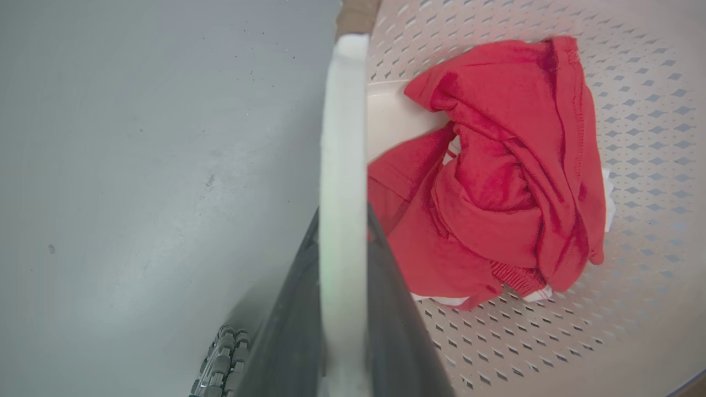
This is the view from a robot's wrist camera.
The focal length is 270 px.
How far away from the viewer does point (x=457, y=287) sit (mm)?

Around 220 mm.

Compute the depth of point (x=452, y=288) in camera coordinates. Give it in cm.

Around 22.0 cm.

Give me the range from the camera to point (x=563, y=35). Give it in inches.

Around 8.1 in.

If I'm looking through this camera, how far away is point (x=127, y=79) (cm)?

Around 22.8 cm.

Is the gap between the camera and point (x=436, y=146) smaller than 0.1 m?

No.

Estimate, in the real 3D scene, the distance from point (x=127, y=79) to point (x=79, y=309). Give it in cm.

Around 21.1 cm.

